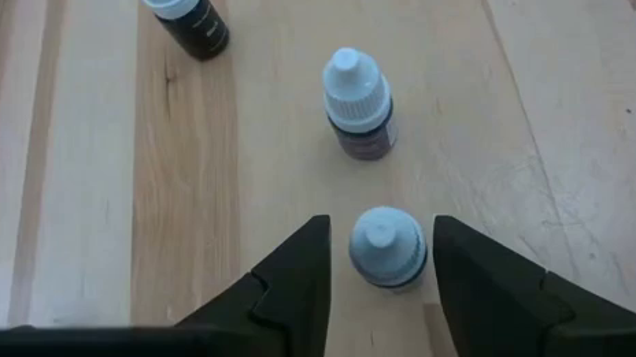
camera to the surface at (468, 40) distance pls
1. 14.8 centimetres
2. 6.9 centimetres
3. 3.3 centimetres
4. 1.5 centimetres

1. 14.8 centimetres

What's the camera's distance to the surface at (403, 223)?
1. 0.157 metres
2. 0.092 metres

2. 0.092 metres

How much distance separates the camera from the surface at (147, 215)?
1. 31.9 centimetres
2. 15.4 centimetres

2. 15.4 centimetres

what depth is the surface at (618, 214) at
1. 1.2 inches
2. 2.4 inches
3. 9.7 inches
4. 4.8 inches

4. 4.8 inches

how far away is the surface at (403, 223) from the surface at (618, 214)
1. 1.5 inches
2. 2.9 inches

2. 2.9 inches

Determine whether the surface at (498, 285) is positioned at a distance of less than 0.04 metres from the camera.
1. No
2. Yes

1. No

